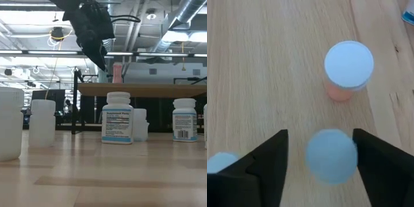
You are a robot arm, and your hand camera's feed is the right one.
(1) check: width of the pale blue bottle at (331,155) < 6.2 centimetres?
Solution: Yes.
